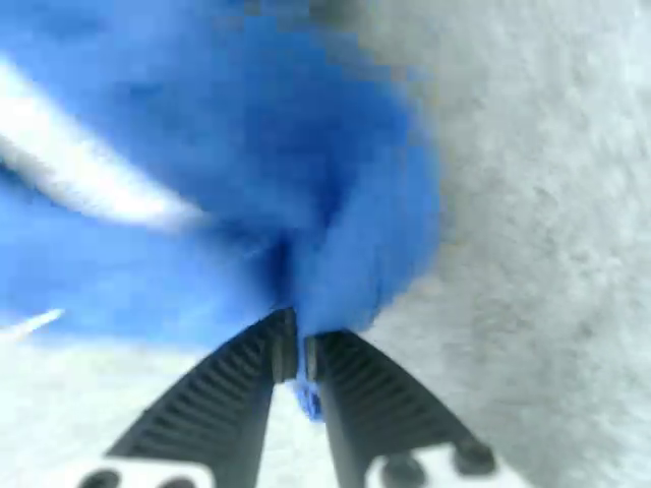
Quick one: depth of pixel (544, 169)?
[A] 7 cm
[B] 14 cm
B
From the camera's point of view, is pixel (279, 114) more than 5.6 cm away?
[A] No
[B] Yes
B
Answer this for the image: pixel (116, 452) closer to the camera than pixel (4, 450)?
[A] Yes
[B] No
A
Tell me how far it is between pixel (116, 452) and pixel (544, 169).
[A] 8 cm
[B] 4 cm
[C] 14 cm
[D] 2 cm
C
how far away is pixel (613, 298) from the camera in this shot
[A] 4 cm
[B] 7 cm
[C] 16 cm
C
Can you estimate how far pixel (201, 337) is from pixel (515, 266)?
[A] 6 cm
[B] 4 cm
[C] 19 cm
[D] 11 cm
D
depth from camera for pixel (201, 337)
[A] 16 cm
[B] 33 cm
A
